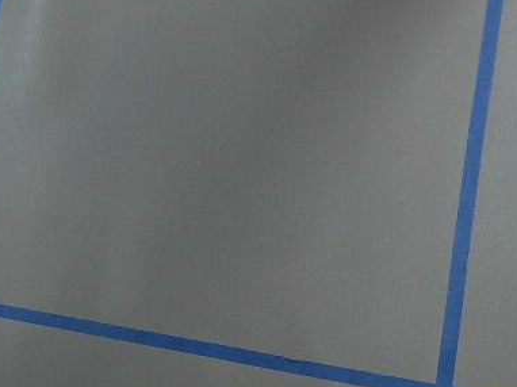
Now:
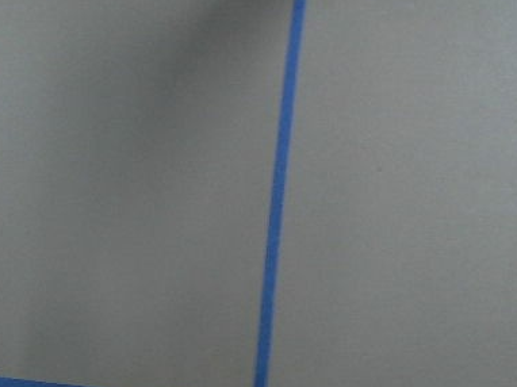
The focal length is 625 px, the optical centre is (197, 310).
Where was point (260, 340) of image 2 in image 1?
[450, 310]
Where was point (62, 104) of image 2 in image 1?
[223, 29]
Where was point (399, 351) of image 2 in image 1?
out of view
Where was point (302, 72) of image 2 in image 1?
[516, 10]
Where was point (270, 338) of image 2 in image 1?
[462, 309]
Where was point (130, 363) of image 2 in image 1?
[288, 324]
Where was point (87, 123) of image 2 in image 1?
[251, 52]
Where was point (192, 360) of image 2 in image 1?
[365, 327]
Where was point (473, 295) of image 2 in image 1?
out of view
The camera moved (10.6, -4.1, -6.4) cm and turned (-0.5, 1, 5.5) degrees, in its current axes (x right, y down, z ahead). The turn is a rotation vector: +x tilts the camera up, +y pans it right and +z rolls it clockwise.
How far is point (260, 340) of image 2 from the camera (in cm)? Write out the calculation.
Match in image 1: (450, 310)
Lens distortion: small
With the camera's turn undone = (450, 310) rotated by (0.5, -1, -5.5) degrees = (436, 281)
Shift in x = 436 - 260 = 176 px
Pixels from centre = 436 - 197 = 239 px
Depth = (focal length * move right - pixels from centre * move ahead) / shift = (625 * 10.6 - 239 * (-6.4)) / 176 = (6625 - (-1529.6)) / 176 = 8154.6 / 176 = 46.3 cm
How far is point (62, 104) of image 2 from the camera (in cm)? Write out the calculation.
Match in image 1: (223, 29)
Lens distortion: small
With the camera's turn undone = (223, 29) rotated by (0.5, -1, -5.5) degrees = (185, 22)
Shift in x = 185 - 62 = 123 px
Pixels from centre = 185 - 197 = -12 px
Depth = (focal length * move right - pixels from centre * move ahead) / shift = (625 * 10.6 - (-12) * (-6.4)) / 123 = (6625 - 76.8) / 123 = 6548.2 / 123 = 53.2 cm
